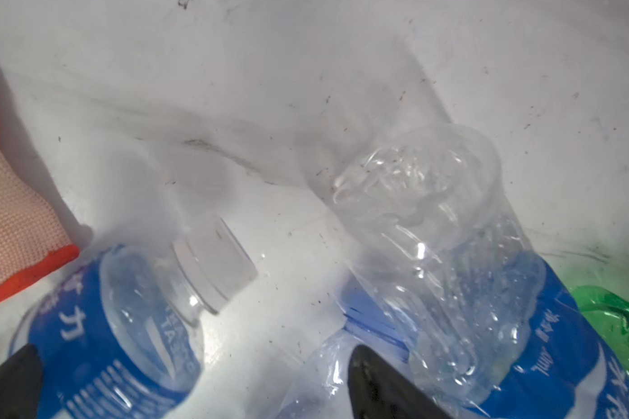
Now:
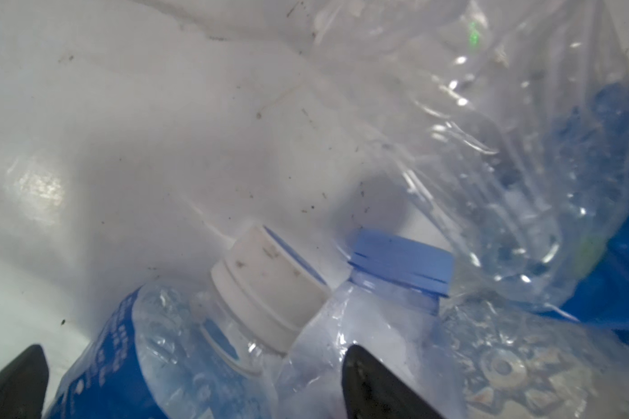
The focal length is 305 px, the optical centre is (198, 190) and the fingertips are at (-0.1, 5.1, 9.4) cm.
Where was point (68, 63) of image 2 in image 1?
[170, 186]
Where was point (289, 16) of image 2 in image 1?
[317, 175]
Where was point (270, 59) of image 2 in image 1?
[302, 200]
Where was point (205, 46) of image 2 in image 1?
[262, 187]
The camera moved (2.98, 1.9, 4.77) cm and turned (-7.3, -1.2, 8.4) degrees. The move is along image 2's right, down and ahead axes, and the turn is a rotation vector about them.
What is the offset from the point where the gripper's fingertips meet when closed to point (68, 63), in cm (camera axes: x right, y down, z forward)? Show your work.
Same point in image 1: (170, 186)
Lens distortion: small
Without the rotation = (170, 186) rotated by (7.3, 1.2, -8.4) degrees = (173, 151)
Disparity in x = 173 − 68 = 105 px
Pixels from centre = 173 − 198 = -25 px
Depth = (focal length × move right − pixels from centre × move ahead) / disparity = (305 × 2.98 − (-25) × 4.77) / 105 = (908.9 − (-119.25)) / 105 = 1028.15 / 105 = 9.8 cm
Right of the camera ≈ -4.2 cm
Down from the camera ≈ -3.8 cm
From the fingertips = (right, down, depth) − fingertips = (-4.2, -3.8, 9.8) − (-0.1, 5.1, 9.4) = (-4.1, -8.9, 0.4) cm
Between the fingers? no
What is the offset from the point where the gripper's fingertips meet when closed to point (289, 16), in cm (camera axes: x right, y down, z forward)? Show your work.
Same point in image 1: (317, 175)
Lens distortion: small, but non-square pixels can throw off triangulation
Estimated depth ≈ 10.1 cm
Right of the camera ≈ 3.0 cm
Down from the camera ≈ -5.4 cm
From the fingertips = (right, down, depth) − fingertips = (3.0, -5.4, 10.1) − (-0.1, 5.1, 9.4) = (3.1, -10.5, 0.7) cm
Between the fingers? no
